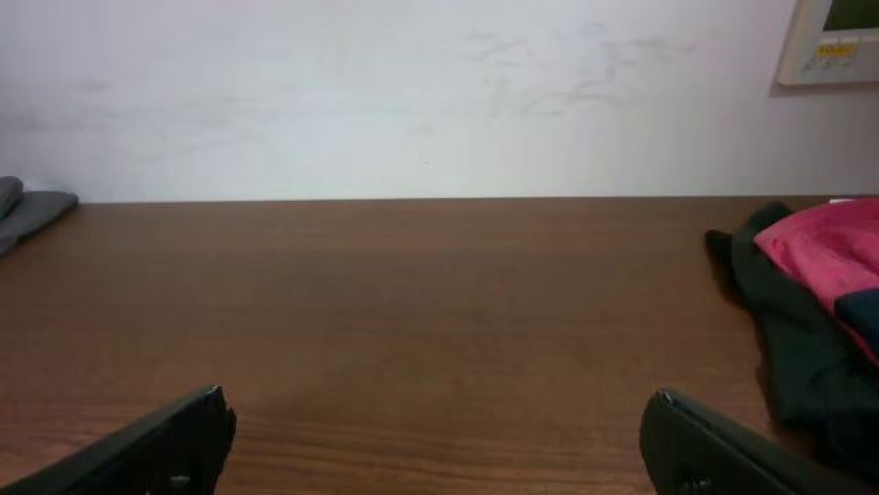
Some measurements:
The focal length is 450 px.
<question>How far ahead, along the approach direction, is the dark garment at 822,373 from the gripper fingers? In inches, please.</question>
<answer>6.6 inches.</answer>
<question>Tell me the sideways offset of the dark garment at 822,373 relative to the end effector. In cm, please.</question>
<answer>Right by 26.2 centimetres.</answer>
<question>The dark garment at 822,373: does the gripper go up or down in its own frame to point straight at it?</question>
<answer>Down.</answer>
